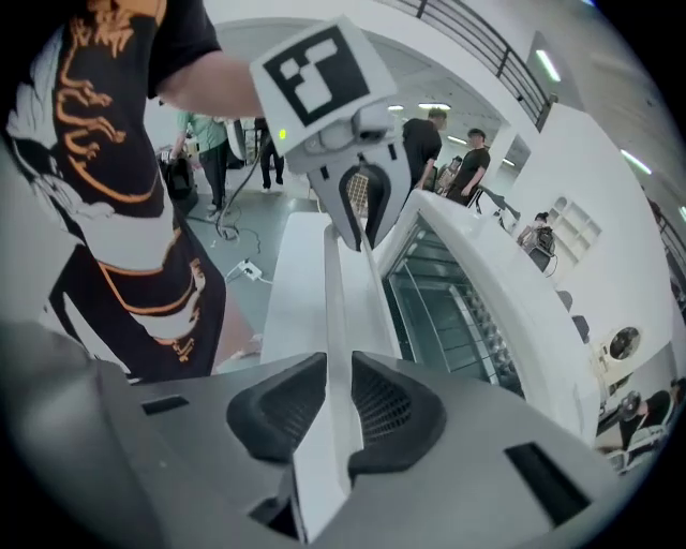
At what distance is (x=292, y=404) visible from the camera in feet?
0.212

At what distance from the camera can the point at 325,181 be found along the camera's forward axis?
0.460 ft

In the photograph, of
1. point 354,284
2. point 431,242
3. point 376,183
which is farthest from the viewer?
point 354,284

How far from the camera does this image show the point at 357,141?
115 mm

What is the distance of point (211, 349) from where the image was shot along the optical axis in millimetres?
220

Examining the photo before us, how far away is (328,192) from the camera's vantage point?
14.7 cm

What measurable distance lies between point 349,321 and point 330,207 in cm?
26.5

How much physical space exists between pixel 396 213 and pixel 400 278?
22.5cm

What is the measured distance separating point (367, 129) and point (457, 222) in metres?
0.153

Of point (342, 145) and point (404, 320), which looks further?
point (404, 320)

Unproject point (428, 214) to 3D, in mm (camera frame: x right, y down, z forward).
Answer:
(123, -81, 209)

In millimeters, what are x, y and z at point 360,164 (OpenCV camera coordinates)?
(17, -101, 135)

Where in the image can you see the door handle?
[334, 293]

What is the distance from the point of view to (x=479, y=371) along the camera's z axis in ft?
0.847

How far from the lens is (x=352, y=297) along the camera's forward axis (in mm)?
397

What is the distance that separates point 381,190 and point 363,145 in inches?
1.97

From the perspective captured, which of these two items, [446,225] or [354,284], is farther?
[354,284]

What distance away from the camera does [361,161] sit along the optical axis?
13.4cm
